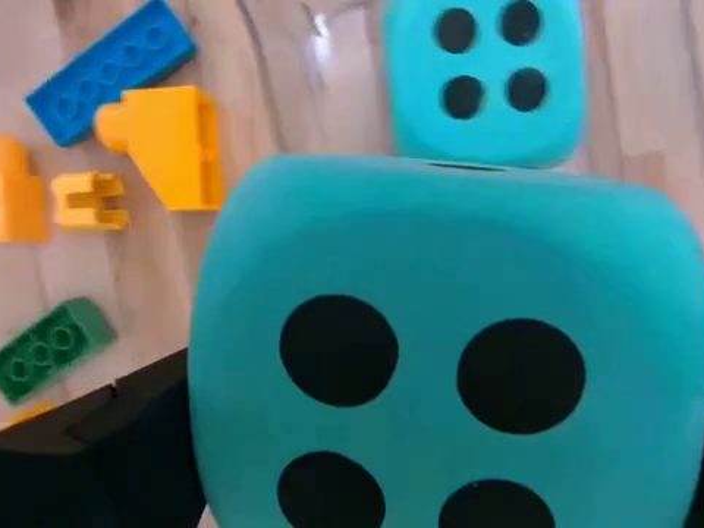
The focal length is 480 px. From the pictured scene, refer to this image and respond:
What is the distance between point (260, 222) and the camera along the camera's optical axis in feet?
0.220

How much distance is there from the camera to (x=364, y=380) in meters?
0.067

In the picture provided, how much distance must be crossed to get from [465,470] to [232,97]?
259mm

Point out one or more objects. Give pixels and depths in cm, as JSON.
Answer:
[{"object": "turquoise die", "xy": [452, 352], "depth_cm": 6.4}]

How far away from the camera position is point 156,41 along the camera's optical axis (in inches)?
10.54

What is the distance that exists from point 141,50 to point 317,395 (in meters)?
0.263

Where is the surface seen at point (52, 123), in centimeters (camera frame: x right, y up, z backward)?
(-16.7, 7.8, -27.9)

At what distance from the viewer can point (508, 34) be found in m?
0.180

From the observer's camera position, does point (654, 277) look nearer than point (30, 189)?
Yes

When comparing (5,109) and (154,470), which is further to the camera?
(5,109)

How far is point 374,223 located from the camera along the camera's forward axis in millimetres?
63

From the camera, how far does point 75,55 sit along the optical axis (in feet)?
0.935

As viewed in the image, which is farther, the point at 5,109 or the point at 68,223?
the point at 5,109

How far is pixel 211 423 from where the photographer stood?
73 mm

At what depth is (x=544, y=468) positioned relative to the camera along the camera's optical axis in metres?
0.064

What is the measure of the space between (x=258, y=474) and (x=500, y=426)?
0.037 metres

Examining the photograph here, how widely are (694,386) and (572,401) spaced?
16mm

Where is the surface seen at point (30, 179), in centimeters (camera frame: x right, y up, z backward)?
(-18.3, 4.8, -28.4)
